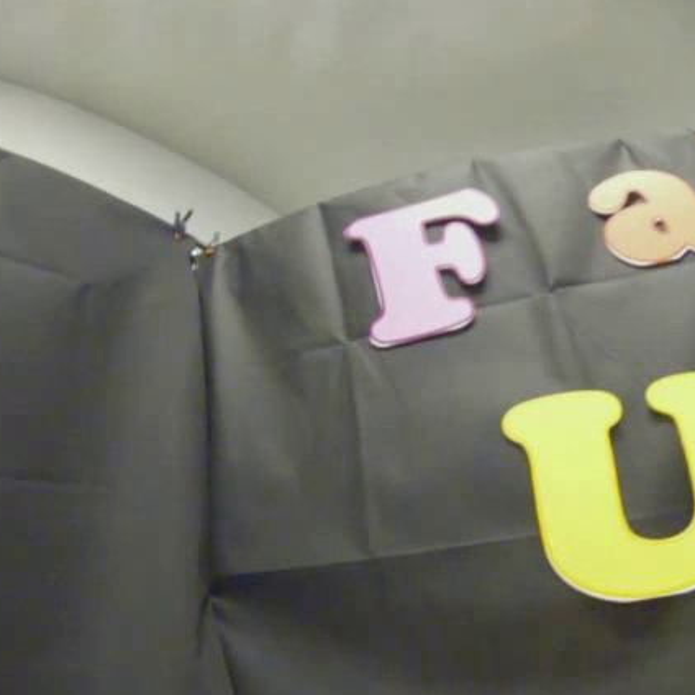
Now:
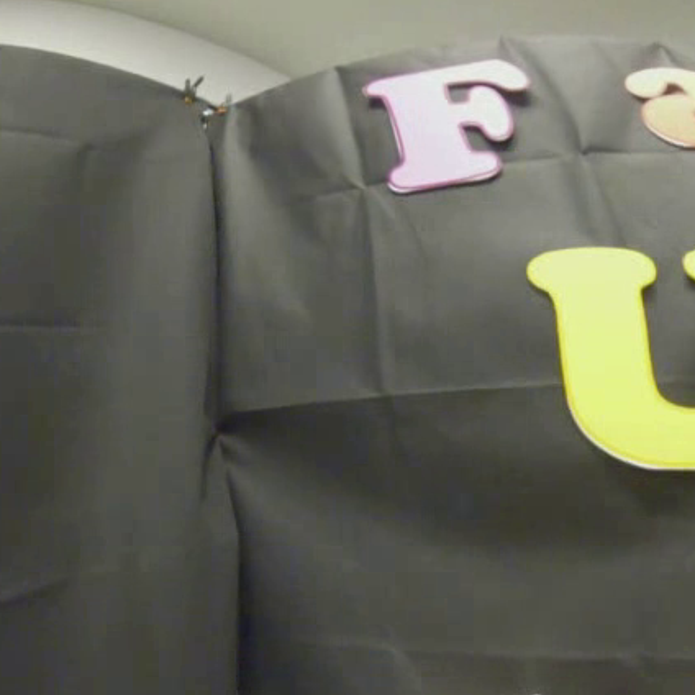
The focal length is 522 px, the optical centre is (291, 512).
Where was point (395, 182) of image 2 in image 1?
[376, 336]
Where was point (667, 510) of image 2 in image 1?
[645, 632]
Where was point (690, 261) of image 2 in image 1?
[653, 393]
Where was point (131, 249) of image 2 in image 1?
[127, 405]
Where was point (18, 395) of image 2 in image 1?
[20, 548]
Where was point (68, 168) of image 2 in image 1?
[68, 315]
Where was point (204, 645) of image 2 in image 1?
out of view
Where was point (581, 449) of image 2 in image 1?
[559, 592]
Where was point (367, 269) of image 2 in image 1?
[351, 428]
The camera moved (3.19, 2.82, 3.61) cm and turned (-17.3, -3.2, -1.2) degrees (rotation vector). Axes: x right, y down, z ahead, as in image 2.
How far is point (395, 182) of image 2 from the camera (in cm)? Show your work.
Same point in image 1: (376, 336)
Lens distortion: too large to triangulate
Depth by eye ≈ 68.7 cm
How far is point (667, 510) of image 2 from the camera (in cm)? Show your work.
Same point in image 1: (645, 632)
Lens distortion: too large to triangulate
Depth by eye ≈ 52.5 cm
